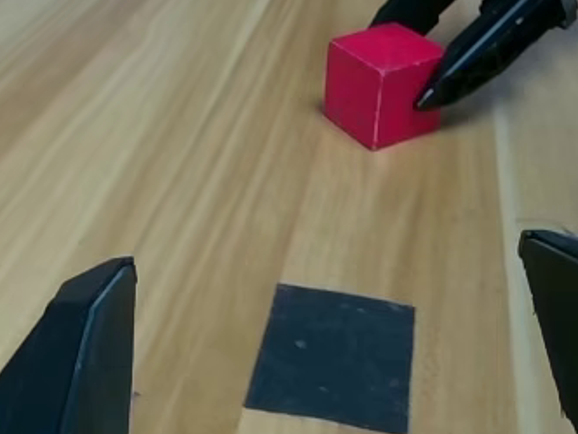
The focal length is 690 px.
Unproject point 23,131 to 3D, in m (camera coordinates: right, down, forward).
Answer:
(-0.128, -0.041, 0.323)

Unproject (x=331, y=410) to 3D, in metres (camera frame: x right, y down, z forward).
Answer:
(0.013, 0.059, 0.207)

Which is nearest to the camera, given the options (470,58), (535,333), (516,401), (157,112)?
(516,401)

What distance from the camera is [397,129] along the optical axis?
1.048ft

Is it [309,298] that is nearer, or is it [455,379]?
[455,379]

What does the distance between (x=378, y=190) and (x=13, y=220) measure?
152mm

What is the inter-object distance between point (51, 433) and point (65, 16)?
1.324 feet

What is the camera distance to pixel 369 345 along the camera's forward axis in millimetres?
227

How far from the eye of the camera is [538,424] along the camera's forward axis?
8.12 inches

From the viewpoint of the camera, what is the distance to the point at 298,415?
0.671 feet

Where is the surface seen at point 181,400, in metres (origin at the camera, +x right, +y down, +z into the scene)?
(-0.033, 0.056, 0.207)

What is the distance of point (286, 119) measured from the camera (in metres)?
0.34

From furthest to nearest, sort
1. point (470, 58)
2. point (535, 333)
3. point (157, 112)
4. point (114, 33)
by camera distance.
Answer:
1. point (114, 33)
2. point (157, 112)
3. point (470, 58)
4. point (535, 333)

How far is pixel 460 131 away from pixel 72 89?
199 millimetres

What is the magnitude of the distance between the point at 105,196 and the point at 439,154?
0.15 m

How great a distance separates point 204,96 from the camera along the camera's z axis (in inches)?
13.95

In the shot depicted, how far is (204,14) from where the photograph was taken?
1.428 feet

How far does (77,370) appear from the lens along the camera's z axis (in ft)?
0.28

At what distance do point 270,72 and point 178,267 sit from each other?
16.0cm

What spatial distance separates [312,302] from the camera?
0.24 m

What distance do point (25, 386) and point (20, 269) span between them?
0.594 feet

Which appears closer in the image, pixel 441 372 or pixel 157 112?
pixel 441 372

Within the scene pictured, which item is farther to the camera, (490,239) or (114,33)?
(114,33)
